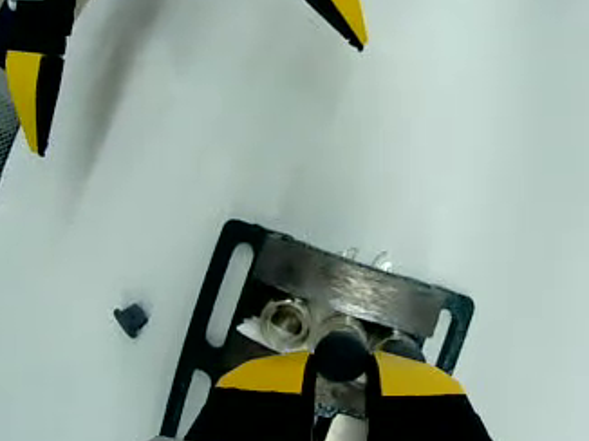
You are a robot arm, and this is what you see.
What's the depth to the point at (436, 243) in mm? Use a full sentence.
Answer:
In camera coordinates, the point at (436, 243) has a depth of 192mm.
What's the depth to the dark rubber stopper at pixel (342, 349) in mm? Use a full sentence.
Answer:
In camera coordinates, the dark rubber stopper at pixel (342, 349) has a depth of 125mm.
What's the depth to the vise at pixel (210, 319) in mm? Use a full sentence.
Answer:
In camera coordinates, the vise at pixel (210, 319) has a depth of 196mm.
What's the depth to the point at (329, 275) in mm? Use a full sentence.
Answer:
In camera coordinates, the point at (329, 275) has a depth of 152mm.
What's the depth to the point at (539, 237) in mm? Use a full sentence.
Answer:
In camera coordinates, the point at (539, 237) has a depth of 187mm.
